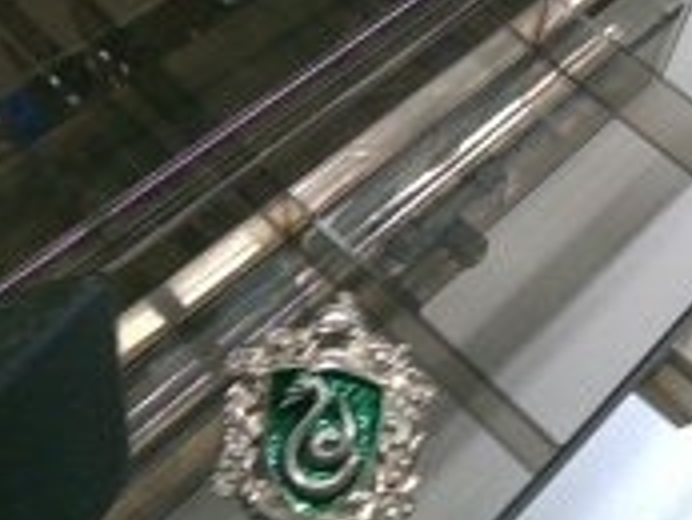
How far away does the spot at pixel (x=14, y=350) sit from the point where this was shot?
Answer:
75 millimetres.
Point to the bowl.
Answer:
No bowl in view, so I can't say.
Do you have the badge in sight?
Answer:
Yes.
